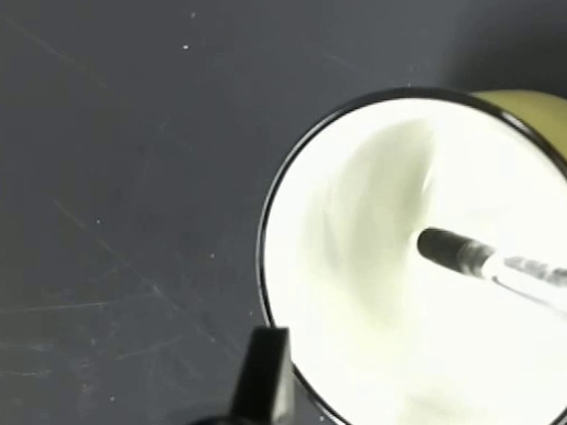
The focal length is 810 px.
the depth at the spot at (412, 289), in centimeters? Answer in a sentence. The distance from the camera to the spot at (412, 289) is 26.0 cm.
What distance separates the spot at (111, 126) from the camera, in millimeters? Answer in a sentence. In this image, the depth of the spot at (111, 126) is roughly 372 mm.
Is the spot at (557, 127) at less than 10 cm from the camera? no
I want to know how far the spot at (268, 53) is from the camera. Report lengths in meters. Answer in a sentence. Measured from the camera, the spot at (268, 53) is 0.318 m away.
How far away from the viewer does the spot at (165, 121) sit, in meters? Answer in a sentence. The estimated depth of the spot at (165, 121) from the camera is 0.354 m.
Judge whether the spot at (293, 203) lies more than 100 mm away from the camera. yes
